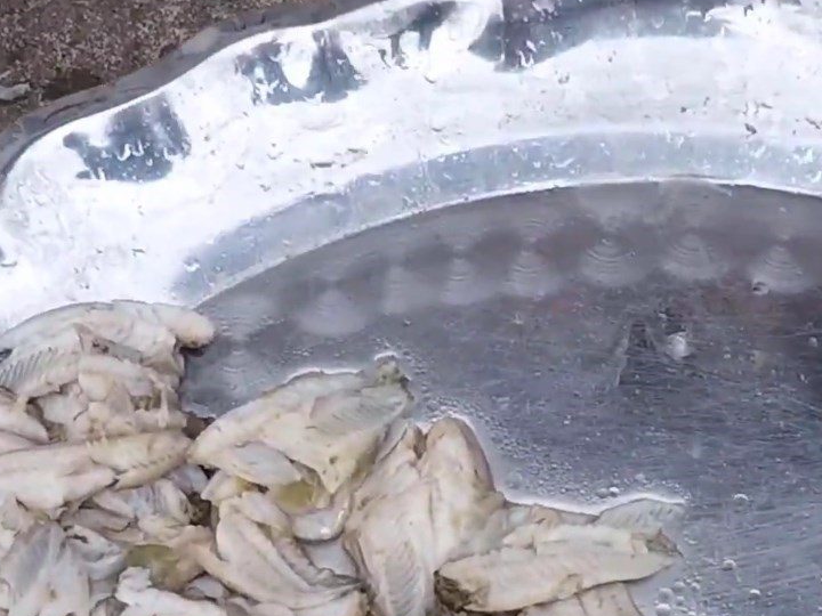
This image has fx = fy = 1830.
Looking at this photo, would you say the surface at (299, 290) is nearer to the camera than the boiled fish piece at (551, 565)? Write 1 for yes and 0 for no.
Answer:
0
Can you tell if the surface at (201, 517) is more than 30 centimetres away from the camera? Write 1 for yes and 0 for no.
Answer:
1
Range to the surface at (799, 412), in cm? Just the number.
Answer:
69.9
depth of the surface at (779, 210)
Measure in cm. Just the number.
Answer:
74.3
I need the actual distance from the surface at (779, 210) to the boiled fish piece at (551, 565), not the on-screen one. Measure in cm. Just the number.
Answer:
19.8
